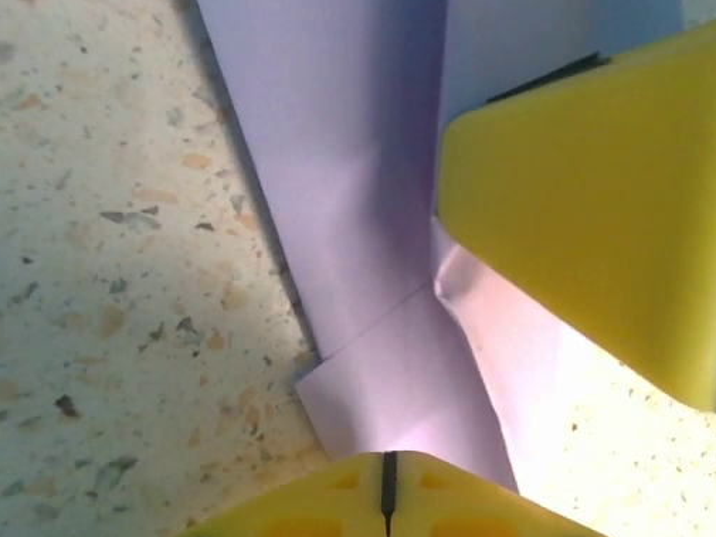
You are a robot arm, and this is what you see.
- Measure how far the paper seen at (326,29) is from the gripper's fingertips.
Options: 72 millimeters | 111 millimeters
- 72 millimeters
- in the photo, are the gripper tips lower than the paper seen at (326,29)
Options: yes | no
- yes
